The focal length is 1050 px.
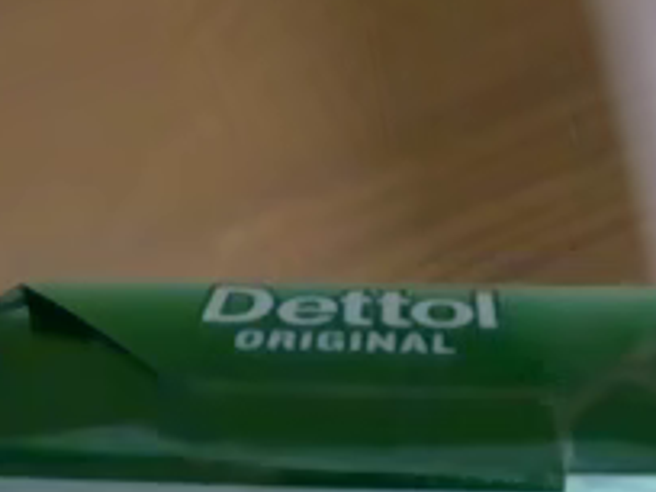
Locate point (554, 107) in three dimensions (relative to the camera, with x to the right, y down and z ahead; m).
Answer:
(0.052, -0.031, 0.239)

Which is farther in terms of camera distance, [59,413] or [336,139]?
[336,139]

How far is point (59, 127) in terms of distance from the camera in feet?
0.818

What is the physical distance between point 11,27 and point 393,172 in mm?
94

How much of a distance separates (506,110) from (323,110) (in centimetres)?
4.2

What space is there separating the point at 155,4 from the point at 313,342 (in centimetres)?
19.0

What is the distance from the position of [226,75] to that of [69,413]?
19.1cm

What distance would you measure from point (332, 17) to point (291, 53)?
0.012 m

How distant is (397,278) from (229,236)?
0.041 metres

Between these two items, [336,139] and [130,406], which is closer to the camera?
[130,406]

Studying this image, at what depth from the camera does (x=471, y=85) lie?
0.240 meters

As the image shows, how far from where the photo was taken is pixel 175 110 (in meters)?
0.246

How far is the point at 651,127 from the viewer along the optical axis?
23.8cm

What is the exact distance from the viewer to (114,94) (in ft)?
0.810

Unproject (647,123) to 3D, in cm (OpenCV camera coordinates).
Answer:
(7.3, -2.8, 23.8)

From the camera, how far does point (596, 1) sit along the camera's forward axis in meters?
0.233

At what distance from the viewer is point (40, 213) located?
0.836 ft

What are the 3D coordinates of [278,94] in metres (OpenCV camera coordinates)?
(-0.011, -0.034, 0.244)

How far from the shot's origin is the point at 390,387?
0.060m

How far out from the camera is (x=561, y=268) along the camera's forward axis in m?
0.247
